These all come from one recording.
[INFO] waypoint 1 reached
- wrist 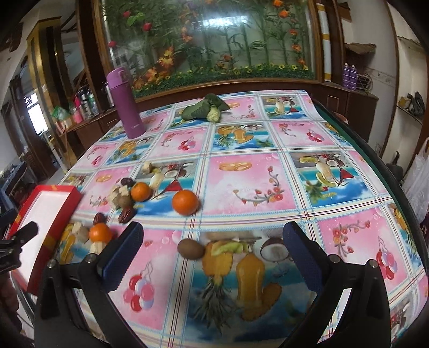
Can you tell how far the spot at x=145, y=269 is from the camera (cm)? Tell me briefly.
15.8cm or so.
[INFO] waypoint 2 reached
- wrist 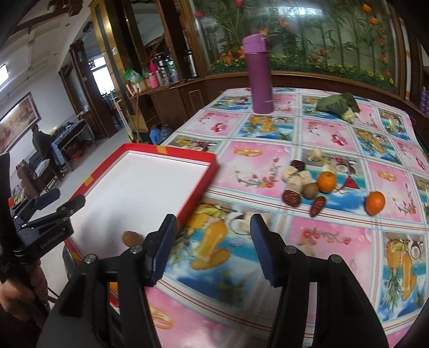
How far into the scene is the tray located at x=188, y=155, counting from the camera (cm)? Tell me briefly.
About 29.8cm.
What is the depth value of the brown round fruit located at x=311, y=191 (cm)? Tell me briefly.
I'd estimate 18.9cm.
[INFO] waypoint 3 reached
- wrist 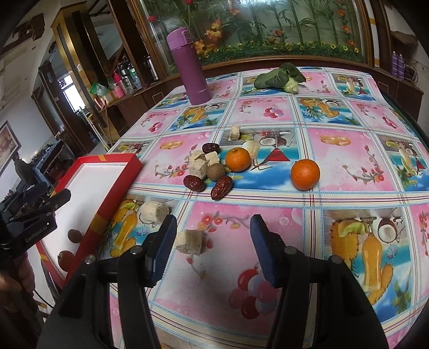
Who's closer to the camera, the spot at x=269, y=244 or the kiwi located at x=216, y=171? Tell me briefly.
That would be the spot at x=269, y=244.
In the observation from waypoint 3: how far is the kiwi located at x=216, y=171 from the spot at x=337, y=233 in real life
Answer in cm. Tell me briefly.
About 15.4cm.
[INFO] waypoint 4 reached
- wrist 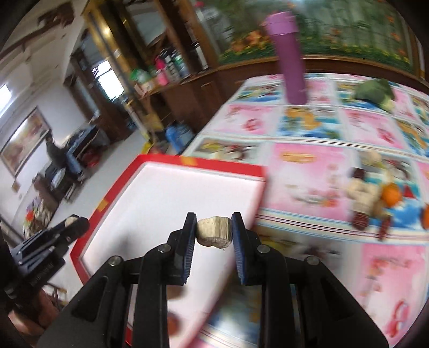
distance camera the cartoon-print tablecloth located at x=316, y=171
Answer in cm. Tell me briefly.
Somewhere near 19.5cm.
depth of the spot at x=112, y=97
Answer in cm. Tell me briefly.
The spot at x=112, y=97 sits about 307.1cm away.
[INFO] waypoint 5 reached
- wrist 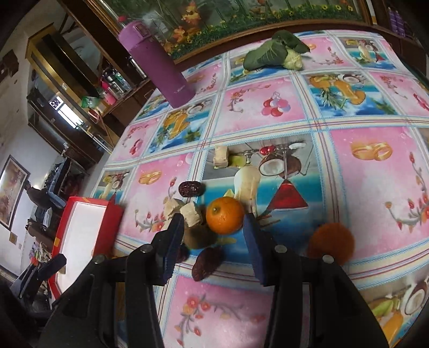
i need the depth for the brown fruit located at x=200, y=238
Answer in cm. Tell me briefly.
Estimated at 13.3cm.
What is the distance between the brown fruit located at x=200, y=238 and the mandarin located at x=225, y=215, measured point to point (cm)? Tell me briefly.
Estimated: 3.3cm.
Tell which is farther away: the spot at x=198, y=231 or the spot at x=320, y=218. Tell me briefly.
That would be the spot at x=198, y=231.
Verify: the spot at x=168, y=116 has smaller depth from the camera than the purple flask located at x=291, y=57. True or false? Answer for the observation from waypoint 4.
false
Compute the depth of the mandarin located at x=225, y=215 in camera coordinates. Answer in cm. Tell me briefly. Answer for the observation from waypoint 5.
Close to 12.1cm.
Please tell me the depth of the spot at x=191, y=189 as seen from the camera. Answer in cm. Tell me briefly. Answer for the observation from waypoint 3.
About 20.6cm.
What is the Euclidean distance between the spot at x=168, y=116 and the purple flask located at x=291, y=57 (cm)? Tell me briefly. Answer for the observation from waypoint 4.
That's roughly 200.2cm.
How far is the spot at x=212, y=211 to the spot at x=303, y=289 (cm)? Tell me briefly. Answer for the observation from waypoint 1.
roughly 14.6cm
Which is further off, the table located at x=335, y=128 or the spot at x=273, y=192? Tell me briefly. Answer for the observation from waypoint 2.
The table located at x=335, y=128 is further away.
